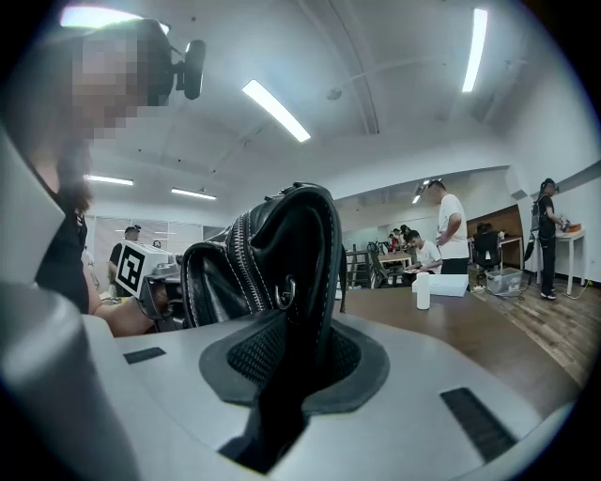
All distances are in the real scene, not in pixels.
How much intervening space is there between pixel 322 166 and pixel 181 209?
4.459 metres

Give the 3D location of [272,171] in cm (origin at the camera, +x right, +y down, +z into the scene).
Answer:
(-79.0, -194.8, 394.0)

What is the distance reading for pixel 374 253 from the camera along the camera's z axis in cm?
219.9

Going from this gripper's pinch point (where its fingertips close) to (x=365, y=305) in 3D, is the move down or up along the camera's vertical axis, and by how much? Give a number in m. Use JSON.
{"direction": "down", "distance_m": 0.347}

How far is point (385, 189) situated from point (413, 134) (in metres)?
1.360

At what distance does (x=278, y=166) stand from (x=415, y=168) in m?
3.382

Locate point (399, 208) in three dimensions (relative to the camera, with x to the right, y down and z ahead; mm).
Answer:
(4339, -1268, 5357)

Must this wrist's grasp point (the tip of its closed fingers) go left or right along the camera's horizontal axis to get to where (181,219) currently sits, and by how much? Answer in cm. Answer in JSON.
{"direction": "left", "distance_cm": 376.6}

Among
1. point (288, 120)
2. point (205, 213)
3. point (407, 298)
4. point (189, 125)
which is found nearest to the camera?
point (407, 298)

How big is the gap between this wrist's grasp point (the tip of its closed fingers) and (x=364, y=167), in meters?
3.279

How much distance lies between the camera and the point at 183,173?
3301 millimetres

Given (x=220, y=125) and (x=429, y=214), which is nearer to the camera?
(x=220, y=125)

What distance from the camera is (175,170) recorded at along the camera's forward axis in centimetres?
305.1

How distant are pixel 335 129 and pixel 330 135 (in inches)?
8.81

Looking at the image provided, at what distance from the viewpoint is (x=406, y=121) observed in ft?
6.831

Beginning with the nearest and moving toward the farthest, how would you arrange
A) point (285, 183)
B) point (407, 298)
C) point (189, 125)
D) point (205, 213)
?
point (407, 298) < point (189, 125) < point (285, 183) < point (205, 213)

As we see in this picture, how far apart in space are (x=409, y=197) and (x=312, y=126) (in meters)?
5.266

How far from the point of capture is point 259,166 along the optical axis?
383.6cm

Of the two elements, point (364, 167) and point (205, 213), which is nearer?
point (364, 167)

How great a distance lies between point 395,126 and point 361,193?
1726 millimetres

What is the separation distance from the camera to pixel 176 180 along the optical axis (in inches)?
132.13

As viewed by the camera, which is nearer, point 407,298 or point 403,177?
point 407,298

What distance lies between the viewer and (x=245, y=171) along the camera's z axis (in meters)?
3.947

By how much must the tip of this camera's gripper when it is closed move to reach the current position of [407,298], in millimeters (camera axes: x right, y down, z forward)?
(656, 315, 591)

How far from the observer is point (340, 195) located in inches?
116.65

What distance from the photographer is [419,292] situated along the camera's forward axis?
21.25 inches

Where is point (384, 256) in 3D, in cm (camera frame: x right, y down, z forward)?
(227.7, 52.7, 345.6)
